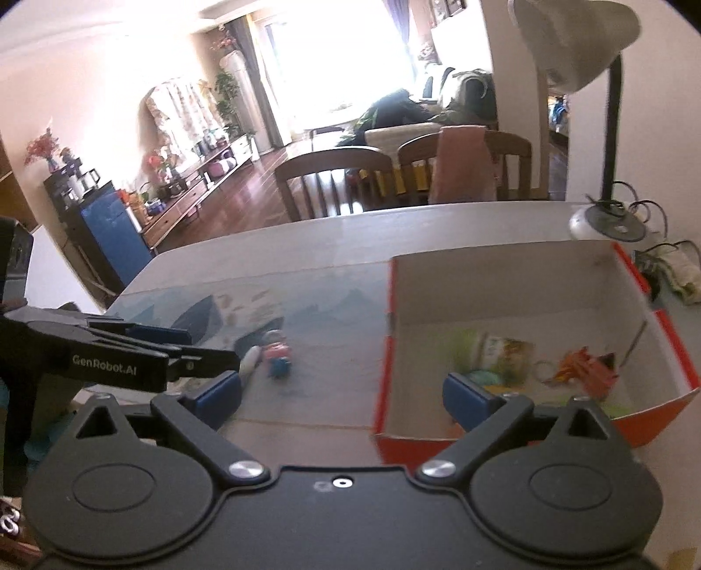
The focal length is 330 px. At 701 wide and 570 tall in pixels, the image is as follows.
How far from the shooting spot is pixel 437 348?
37.0 cm

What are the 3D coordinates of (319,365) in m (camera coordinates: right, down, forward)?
(-0.032, 0.079, 0.400)

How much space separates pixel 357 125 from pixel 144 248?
1938 millimetres

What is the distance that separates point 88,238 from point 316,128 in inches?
95.88

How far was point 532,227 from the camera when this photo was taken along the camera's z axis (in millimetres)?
500

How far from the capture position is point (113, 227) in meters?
1.972

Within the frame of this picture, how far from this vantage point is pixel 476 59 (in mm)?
1606

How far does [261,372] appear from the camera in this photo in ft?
1.355

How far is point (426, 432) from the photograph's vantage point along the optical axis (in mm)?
296

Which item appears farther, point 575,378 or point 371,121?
point 371,121

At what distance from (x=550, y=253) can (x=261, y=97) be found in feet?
15.593

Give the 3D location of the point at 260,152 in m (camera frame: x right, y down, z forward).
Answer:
(-1.224, -2.165, 4.305)

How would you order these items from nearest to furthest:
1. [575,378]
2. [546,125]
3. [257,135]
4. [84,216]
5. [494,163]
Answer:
[575,378]
[494,163]
[546,125]
[84,216]
[257,135]

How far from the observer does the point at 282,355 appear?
1.295ft

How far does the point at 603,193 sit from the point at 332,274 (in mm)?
517

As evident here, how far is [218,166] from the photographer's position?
3393mm

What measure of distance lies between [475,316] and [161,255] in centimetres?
80.7

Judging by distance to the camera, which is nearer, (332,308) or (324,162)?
(332,308)

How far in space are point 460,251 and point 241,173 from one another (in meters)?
4.235

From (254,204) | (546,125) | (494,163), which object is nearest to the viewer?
(494,163)

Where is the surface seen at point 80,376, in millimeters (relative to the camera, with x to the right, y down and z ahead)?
(-117, 33, 107)

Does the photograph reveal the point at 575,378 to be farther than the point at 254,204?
No

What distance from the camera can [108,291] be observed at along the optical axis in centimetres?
200.5
